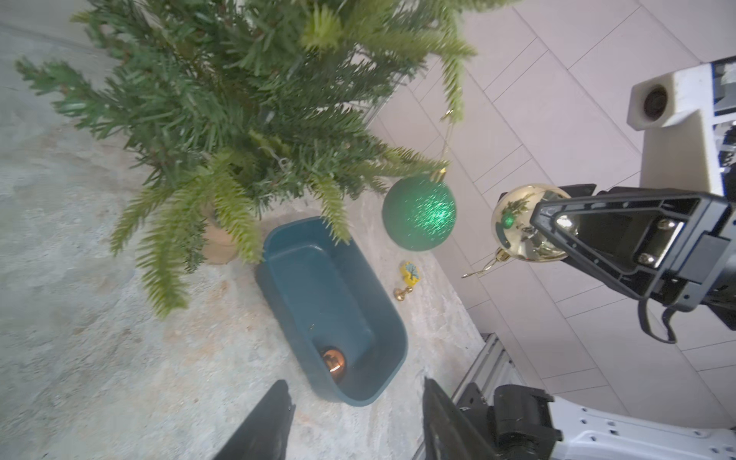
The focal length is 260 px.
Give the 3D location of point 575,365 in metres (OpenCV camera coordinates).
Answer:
(0.508, 0.269, 0.597)

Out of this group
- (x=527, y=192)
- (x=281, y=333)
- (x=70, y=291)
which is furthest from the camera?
(x=281, y=333)

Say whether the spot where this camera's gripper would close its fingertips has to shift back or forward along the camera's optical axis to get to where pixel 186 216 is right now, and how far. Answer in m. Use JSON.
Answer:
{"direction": "forward", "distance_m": 0.049}

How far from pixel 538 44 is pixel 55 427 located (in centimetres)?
88.9

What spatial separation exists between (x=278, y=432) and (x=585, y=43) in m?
0.759

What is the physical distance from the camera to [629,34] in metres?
0.466

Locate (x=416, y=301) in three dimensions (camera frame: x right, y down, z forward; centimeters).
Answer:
(12.7, 12.3, 56.1)

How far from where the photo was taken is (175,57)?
15.1cm

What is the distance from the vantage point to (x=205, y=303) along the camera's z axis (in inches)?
12.12

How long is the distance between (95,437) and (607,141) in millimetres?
839

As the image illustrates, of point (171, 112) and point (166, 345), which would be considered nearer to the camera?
point (171, 112)

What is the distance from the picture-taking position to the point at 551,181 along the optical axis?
57.1cm

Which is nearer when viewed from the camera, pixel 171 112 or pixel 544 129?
pixel 171 112

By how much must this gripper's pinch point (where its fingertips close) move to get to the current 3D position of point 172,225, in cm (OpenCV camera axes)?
(-9.8, -5.9, 4.1)

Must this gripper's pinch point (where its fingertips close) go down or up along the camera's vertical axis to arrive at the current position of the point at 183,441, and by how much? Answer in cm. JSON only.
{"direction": "down", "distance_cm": 12.5}

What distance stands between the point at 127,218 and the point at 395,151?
0.627 feet

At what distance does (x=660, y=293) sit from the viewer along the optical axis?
0.586ft

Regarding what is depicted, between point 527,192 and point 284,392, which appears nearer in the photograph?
point 284,392

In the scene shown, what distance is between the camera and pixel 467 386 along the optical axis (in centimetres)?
51.4

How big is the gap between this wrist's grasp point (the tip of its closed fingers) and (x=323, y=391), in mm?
263

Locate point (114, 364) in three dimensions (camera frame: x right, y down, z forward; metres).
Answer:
(-0.226, 0.106, 0.237)

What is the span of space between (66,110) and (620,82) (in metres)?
0.764

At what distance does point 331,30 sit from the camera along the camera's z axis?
0.348 ft

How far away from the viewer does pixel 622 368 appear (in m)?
0.544

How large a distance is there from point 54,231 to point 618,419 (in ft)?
2.273

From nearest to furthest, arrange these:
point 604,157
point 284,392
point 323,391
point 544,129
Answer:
point 284,392 → point 323,391 → point 604,157 → point 544,129

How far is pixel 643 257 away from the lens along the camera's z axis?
6.69 inches
